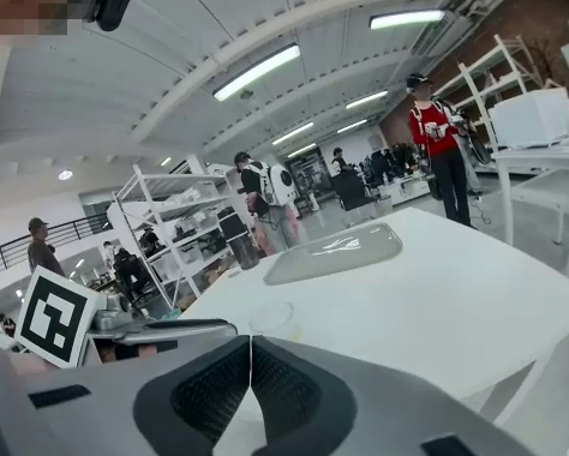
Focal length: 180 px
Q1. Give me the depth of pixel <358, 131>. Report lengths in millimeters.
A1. 5345 millimeters

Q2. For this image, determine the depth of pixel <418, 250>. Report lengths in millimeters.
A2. 348 millimeters

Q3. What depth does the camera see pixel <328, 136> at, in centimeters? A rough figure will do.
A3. 541 centimeters

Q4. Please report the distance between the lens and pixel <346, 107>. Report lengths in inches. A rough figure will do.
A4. 174 inches

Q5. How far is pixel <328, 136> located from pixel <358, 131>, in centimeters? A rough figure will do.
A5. 98 centimeters

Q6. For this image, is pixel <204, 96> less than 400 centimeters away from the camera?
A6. yes

